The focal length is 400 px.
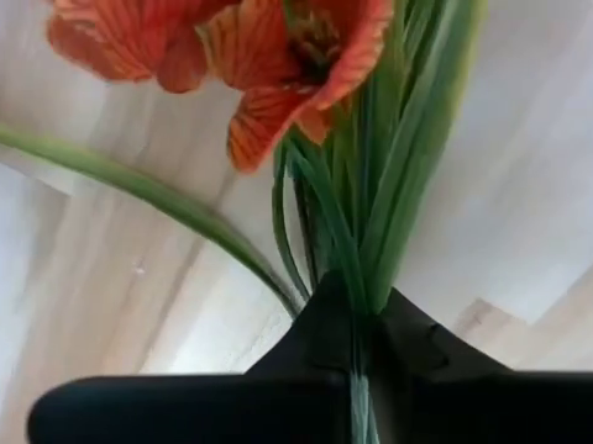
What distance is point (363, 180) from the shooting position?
89mm

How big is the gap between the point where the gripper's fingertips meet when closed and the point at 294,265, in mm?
18

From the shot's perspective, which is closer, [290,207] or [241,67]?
[241,67]

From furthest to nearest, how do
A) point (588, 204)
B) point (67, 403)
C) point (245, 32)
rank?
point (588, 204)
point (245, 32)
point (67, 403)

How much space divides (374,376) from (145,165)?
0.074 m

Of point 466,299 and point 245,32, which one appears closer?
point 245,32

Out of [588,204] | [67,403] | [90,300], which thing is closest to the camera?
[67,403]

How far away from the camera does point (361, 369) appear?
90mm

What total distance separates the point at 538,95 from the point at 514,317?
2.51 inches

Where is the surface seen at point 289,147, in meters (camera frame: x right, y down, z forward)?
(-0.001, -0.017, 0.092)

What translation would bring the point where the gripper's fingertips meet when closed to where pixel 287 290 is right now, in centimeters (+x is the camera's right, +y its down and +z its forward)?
(-1.9, 0.1, 0.7)

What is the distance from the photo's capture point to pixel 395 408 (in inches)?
2.68

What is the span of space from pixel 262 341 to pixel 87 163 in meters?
0.070

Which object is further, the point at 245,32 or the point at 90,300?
the point at 90,300

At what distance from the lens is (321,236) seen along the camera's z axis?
0.333 ft

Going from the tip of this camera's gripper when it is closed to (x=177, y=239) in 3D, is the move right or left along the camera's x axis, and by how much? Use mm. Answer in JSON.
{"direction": "left", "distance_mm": 48}

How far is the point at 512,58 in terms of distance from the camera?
0.085m

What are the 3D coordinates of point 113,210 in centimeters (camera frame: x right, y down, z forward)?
(-4.8, -0.3, 10.7)

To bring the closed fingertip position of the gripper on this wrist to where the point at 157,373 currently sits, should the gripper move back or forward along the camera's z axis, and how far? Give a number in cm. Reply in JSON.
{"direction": "forward", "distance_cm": 2.3}

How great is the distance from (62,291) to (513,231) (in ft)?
0.420

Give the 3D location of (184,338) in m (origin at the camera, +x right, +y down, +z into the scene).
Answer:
(-0.035, 0.036, 0.125)

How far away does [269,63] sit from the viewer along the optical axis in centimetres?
8.0

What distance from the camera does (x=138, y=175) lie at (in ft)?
0.335

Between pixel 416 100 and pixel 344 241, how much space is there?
0.114ft

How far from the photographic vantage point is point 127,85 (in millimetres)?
93

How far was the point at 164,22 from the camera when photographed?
0.080 m

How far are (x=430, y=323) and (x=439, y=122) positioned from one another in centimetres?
4.4
